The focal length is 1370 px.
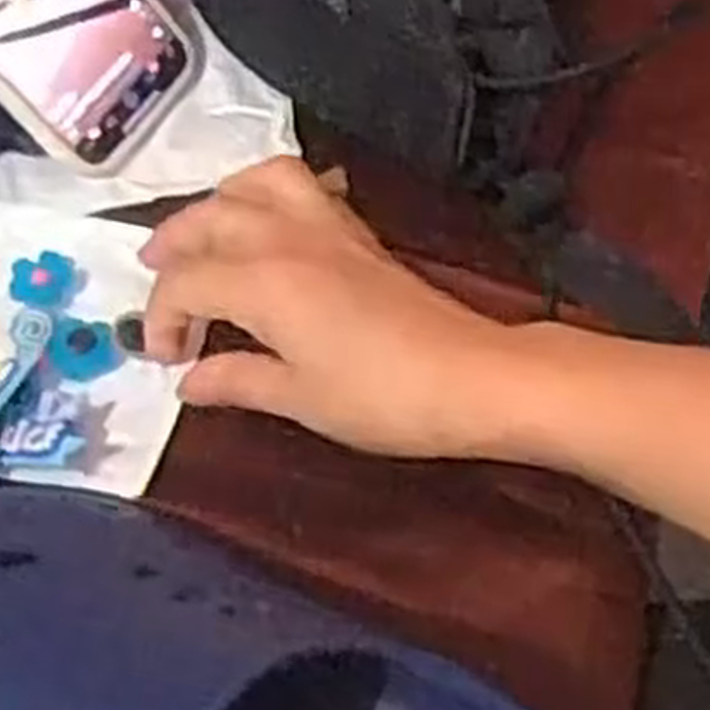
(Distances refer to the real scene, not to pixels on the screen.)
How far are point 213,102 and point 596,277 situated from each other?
7.27 inches

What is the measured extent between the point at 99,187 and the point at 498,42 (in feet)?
0.564

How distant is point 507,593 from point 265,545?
3.33 inches

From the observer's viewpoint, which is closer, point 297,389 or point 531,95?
point 297,389

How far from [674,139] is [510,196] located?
88 mm

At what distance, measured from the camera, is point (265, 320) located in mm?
464

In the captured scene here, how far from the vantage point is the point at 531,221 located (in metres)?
0.529

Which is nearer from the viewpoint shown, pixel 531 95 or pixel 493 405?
pixel 493 405

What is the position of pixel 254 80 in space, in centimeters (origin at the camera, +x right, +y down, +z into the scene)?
(-4.2, -11.7, 59.1)

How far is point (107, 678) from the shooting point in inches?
15.10

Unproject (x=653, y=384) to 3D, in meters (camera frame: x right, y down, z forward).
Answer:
(0.096, 0.009, 0.434)

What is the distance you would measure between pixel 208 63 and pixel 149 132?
47 mm

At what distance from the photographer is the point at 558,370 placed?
43.9cm

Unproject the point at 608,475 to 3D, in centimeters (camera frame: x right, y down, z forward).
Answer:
(8.3, 4.0, 44.3)

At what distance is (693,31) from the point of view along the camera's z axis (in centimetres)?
58.3

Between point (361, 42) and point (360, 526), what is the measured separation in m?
0.195

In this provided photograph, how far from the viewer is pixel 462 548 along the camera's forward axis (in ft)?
1.535

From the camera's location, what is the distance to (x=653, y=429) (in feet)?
1.419

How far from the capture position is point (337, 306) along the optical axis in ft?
1.483

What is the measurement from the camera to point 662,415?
0.432 m
